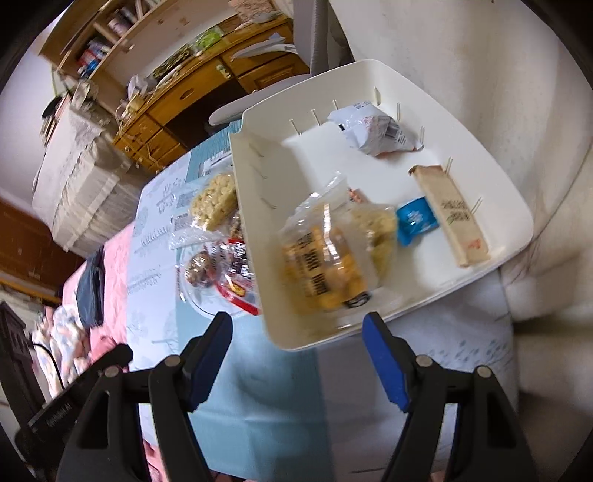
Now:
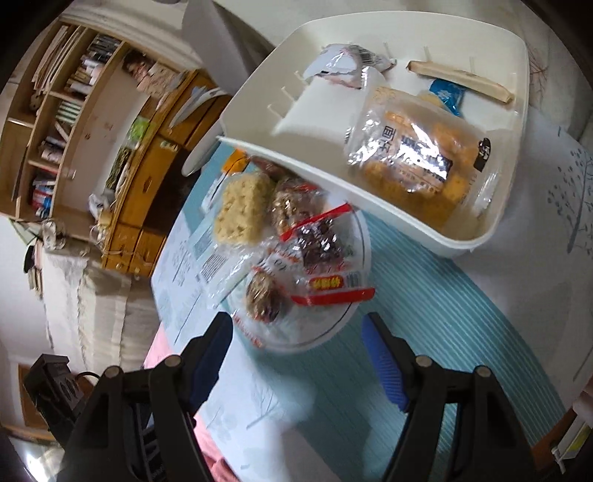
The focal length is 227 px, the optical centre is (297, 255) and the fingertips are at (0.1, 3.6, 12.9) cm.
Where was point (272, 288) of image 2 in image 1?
[205, 270]
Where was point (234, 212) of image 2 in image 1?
[209, 201]
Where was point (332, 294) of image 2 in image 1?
[235, 297]
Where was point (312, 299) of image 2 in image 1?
[223, 291]
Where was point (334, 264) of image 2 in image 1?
[246, 281]
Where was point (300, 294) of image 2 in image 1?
[220, 283]
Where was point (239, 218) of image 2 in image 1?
[209, 208]
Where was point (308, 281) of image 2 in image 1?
[228, 279]
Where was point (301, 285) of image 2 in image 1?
[223, 278]
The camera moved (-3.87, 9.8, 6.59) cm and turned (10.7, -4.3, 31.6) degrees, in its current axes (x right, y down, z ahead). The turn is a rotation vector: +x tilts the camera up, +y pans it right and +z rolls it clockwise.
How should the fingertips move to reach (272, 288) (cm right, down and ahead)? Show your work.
In image 1: (205, 270)
Lens distortion: too large to triangulate
Estimated depth ≈ 22.4 cm
Right of the camera = (x − centre x) × depth / focal length = (272 − 297) × 22.4 / 227 = -2.5 cm
Down from the camera = (y − centre y) × depth / focal length = (288 − 255) × 22.4 / 227 = 3.3 cm
From the fingertips = (right, down, depth) − fingertips = (-2.5, 3.3, 22.4) − (0.1, 3.6, 12.9) = (-2.6, -0.3, 9.5) cm
If I closed now, would that point be between the fingertips? no
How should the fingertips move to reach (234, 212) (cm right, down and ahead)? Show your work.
In image 1: (209, 201)
Lens distortion: small
Without the rotation = (209, 201) rotated by (-10.7, 4.3, -31.6) degrees = (224, 290)
Disparity in y = 290 − 212 = 78 px
Pixels from centre = 290 − 255 = 35 px
Depth = (focal length × move down − pixels from centre × move ahead) / disparity = (227 × 9.8 − 35 × 6.59) / 78 = (2224.6 − 230.65) / 78 = 1993.95 / 78 = 25.6 cm
Right of the camera ≈ -7.4 cm
Down from the camera ≈ -5.0 cm
From the fingertips = (right, down, depth) − fingertips = (-7.4, -5.0, 25.6) − (0.1, 3.6, 12.9) = (-7.5, -8.6, 12.7) cm
If I closed now, would that point be between the fingertips? no
